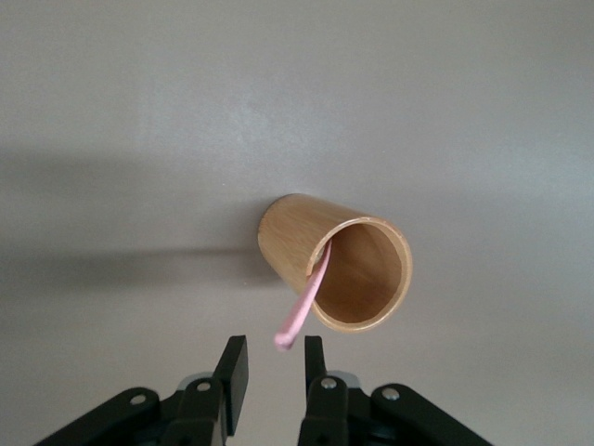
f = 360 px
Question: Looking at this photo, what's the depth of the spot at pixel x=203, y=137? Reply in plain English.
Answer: The depth is 30.6 centimeters.

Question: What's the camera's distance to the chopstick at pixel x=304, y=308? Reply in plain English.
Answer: 18.9 centimeters from the camera.

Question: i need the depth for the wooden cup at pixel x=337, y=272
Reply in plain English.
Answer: It's about 31.3 centimeters away.

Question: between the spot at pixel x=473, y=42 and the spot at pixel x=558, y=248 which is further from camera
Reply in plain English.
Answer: The spot at pixel x=558, y=248 is further.

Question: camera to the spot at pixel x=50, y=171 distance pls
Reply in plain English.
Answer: Close to 27.5 centimeters.

